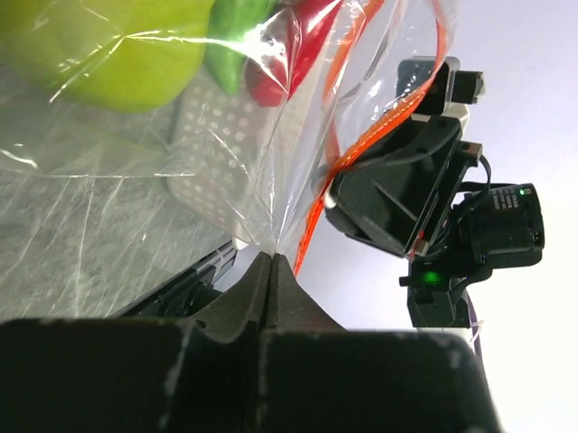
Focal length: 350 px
* **the point at [525, 317] range from camera:** 756 millimetres.
* **the point at [120, 24] range from camera:** 162 millimetres.
* **the point at [548, 204] range from camera:** 727 millimetres.
* **the point at [509, 145] range from camera:** 727 millimetres.
* **the point at [231, 270] range from camera:** 838 millimetres.
* **the point at [347, 223] range from camera:** 235 millimetres.
* **the point at [378, 206] camera distance:** 211 millimetres.
* **direct distance the point at [509, 145]–the point at [525, 317]:** 372 millimetres.
